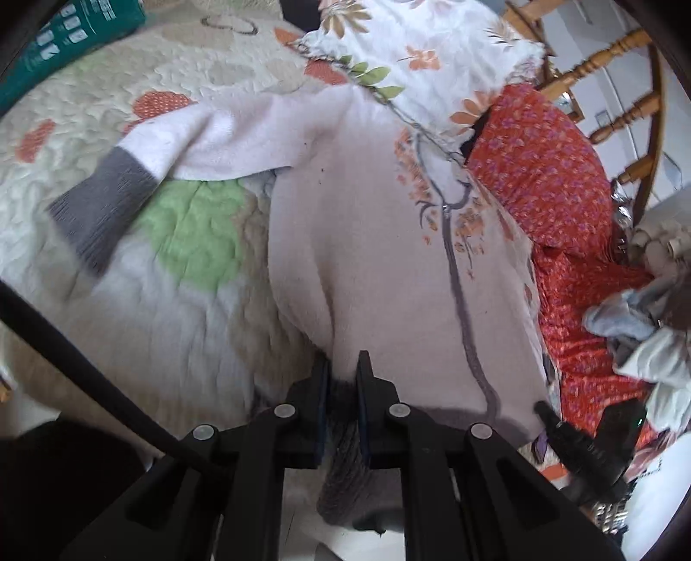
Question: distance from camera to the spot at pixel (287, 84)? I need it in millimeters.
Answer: Approx. 274 mm.

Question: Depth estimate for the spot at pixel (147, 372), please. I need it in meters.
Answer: Approx. 0.111 m.

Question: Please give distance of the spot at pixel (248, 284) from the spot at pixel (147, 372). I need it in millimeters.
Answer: Approx. 86 mm.

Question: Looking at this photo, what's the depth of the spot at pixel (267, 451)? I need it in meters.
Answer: Approx. 0.060 m.

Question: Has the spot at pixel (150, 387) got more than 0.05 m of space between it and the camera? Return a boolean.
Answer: True

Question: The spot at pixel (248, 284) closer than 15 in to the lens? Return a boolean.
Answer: True

